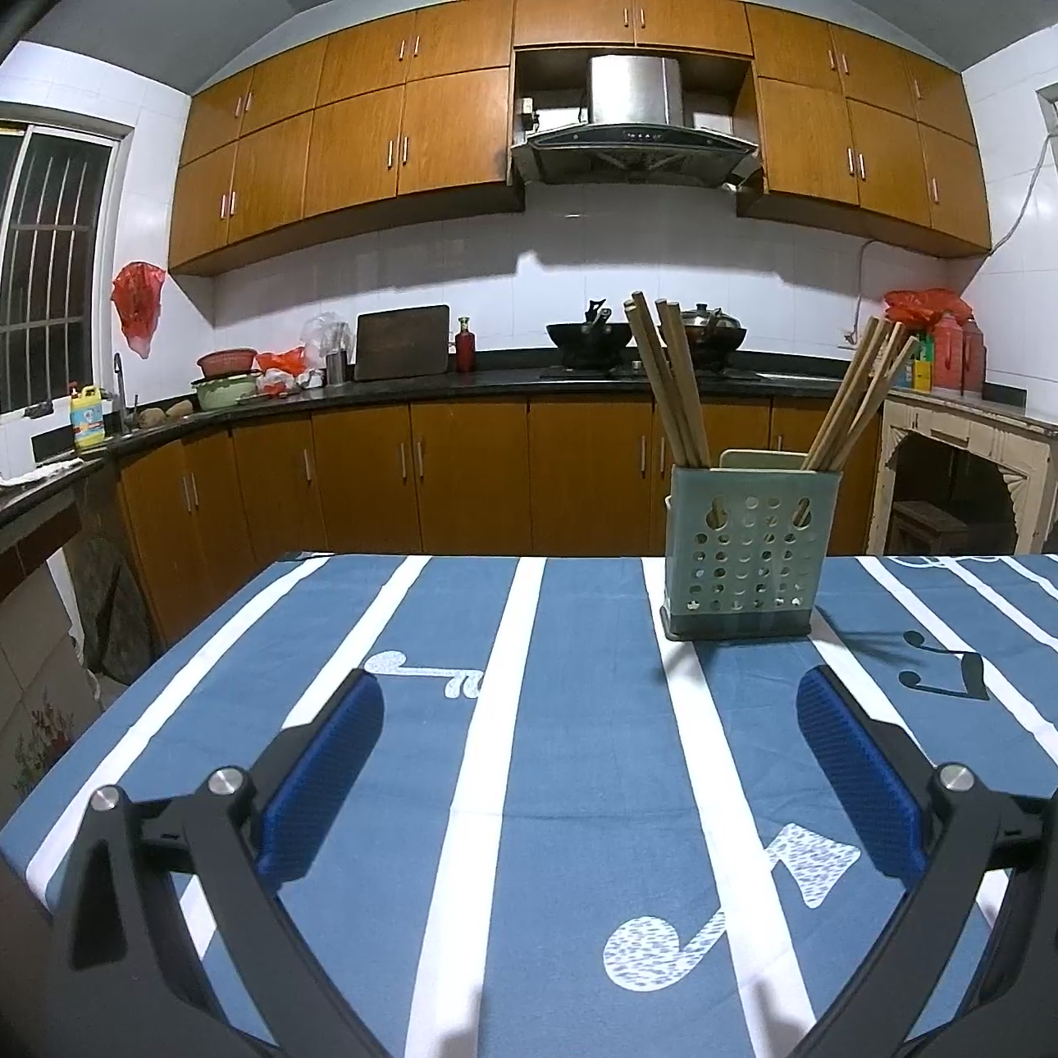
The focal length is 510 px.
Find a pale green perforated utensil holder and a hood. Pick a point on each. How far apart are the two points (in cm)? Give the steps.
Pale green perforated utensil holder: pixel (741, 567), depth ≈ 38.4 cm
Hood: pixel (636, 134), depth ≈ 129.9 cm
Gap in the image plane ≈ 137.4 cm
Depth gap = 129.9 − 38.4 = 91.5 cm
Distance = √(gap in the image plane² + depth gap²) = √(137.4² + 91.5²) = 165.1 cm
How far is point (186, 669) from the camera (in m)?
0.317
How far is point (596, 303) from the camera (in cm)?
157.1
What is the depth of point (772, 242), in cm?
181.3
